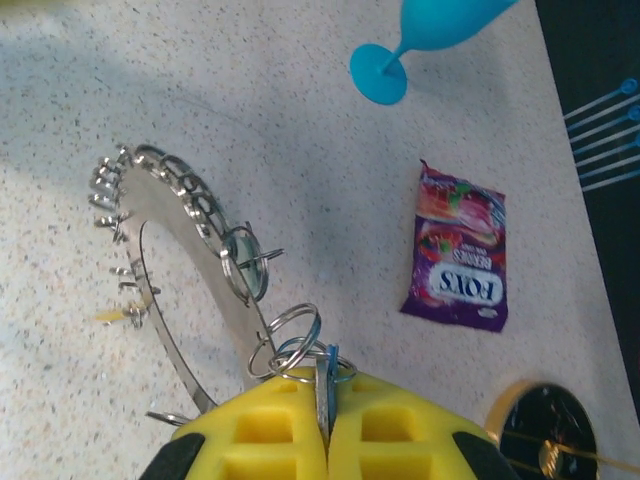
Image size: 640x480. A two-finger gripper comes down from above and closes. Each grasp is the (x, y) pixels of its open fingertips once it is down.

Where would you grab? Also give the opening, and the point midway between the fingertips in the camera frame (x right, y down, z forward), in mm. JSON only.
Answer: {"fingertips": [[154, 249], [249, 210]], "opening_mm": 41, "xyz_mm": [-47, -6, 159]}

